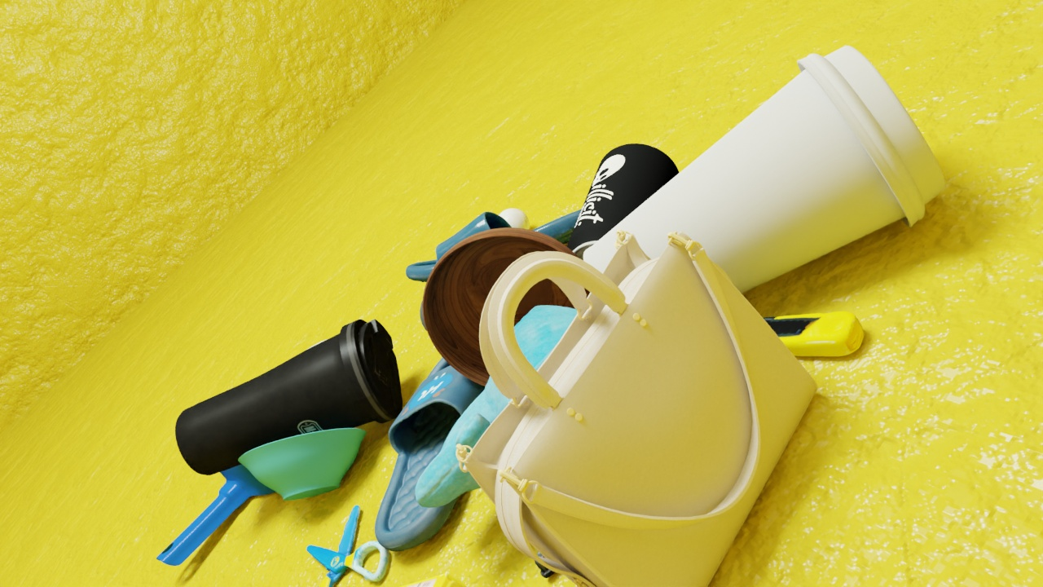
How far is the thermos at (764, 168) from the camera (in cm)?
52.5
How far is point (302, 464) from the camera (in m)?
0.70
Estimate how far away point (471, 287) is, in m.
0.59
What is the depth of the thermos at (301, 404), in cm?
75.5
